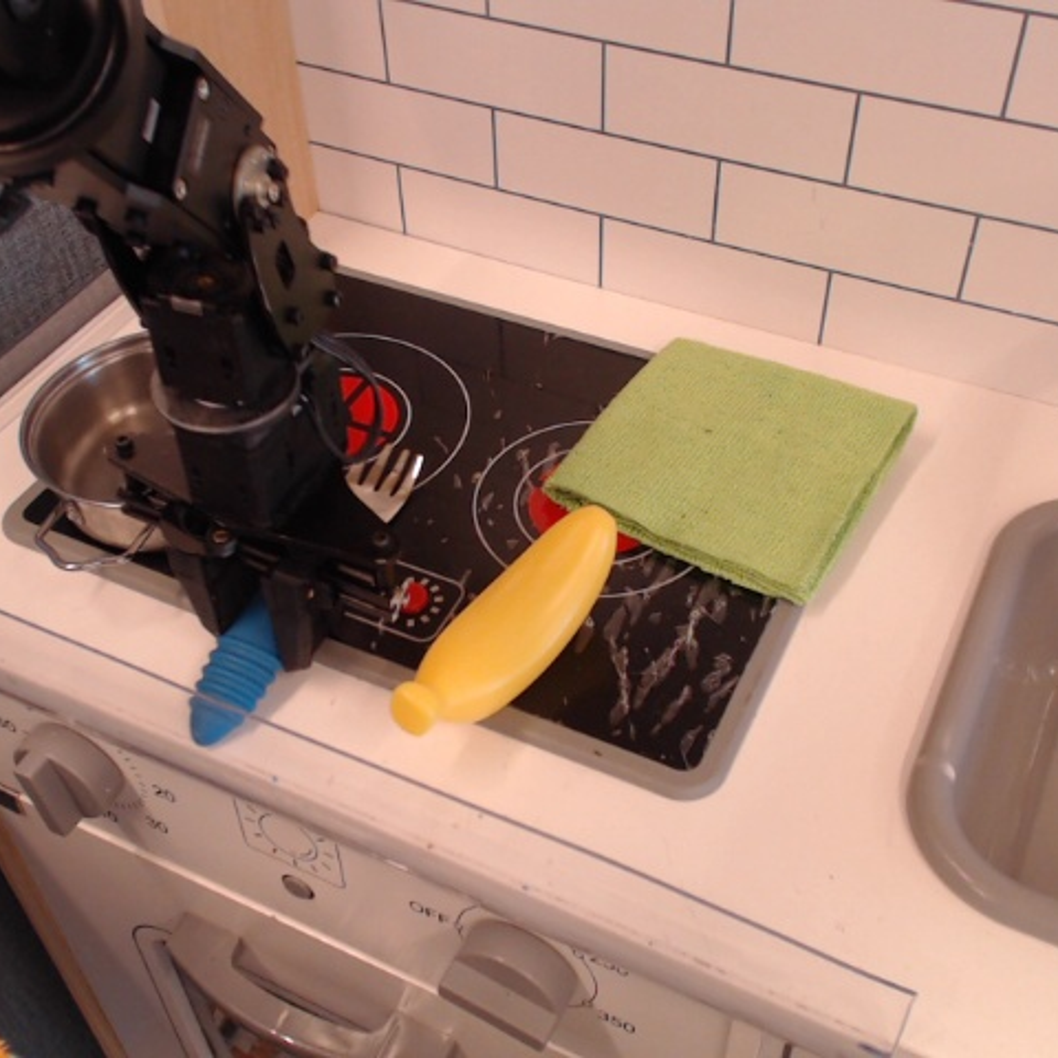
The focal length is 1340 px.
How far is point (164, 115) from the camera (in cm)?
28.8
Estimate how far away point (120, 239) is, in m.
0.340
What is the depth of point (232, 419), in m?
0.361
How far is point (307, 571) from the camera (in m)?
0.403
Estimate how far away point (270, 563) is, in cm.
41.5
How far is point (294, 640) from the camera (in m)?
0.421
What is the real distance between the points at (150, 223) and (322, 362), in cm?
9.4
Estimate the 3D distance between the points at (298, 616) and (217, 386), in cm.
8.2
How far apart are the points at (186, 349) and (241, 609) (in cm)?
12.2
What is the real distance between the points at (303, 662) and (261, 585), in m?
0.041
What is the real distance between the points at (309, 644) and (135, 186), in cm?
17.9
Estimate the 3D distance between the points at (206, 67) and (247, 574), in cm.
19.6
